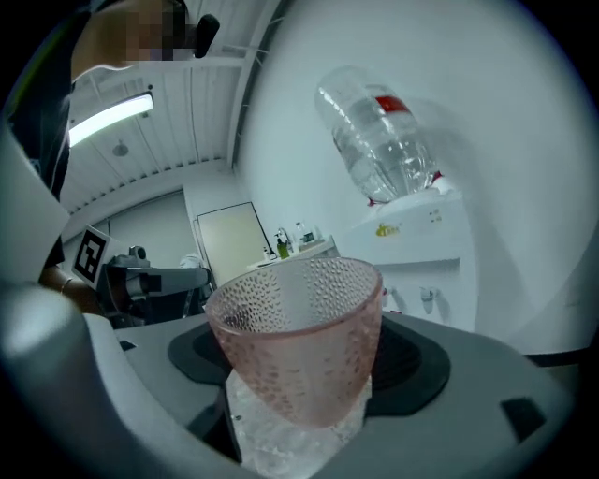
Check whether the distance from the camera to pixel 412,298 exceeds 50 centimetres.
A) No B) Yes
A
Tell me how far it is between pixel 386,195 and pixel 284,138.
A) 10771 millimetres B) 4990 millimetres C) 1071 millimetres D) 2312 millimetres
C
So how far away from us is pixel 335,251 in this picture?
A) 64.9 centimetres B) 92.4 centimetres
B
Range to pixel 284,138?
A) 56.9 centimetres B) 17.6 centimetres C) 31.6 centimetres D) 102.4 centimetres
D
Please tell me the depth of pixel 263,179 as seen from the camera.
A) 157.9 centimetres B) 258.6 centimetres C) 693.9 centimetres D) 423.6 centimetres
A
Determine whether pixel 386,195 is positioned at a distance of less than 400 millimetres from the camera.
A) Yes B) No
A
